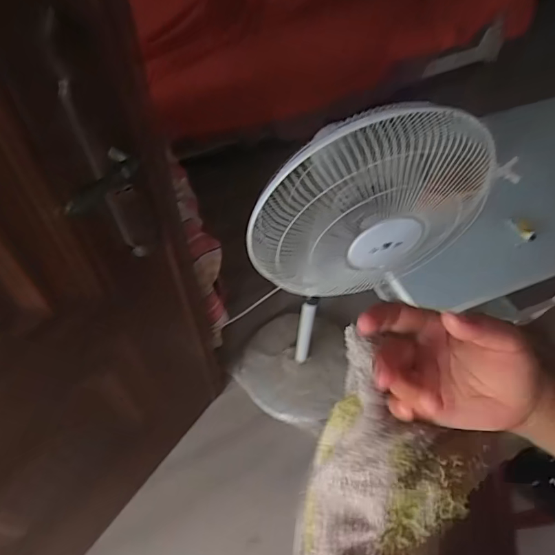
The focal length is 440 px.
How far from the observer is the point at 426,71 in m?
2.204

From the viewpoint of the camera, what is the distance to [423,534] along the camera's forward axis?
0.978ft

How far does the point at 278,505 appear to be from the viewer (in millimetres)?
1281

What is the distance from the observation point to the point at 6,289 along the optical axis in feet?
1.939

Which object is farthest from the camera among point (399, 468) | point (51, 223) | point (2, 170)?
point (51, 223)

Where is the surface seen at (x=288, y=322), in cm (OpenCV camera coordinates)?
(3.8, 15.6, 150.6)

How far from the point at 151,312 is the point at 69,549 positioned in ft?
2.264

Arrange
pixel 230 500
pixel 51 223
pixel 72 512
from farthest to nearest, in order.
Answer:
1. pixel 230 500
2. pixel 72 512
3. pixel 51 223

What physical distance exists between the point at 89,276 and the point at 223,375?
78.6 centimetres

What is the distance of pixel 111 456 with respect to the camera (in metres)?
1.075

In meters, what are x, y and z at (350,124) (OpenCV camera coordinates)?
(0.092, -0.193, 0.549)

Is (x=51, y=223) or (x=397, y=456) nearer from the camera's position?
(x=397, y=456)

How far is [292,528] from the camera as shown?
1.245 m

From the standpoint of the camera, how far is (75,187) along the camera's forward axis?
60.7 centimetres

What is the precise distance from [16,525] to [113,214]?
0.683 metres

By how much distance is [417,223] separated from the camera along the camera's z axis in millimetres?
670

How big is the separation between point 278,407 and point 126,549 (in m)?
0.552

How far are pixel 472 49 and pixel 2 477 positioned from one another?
2668 millimetres

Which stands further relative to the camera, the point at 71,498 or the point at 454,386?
the point at 71,498

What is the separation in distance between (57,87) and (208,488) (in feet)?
3.836

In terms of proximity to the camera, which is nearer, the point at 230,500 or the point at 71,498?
the point at 71,498

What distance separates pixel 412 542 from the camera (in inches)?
11.64

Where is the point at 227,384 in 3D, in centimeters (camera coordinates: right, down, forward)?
(-16.3, 35.0, 144.0)
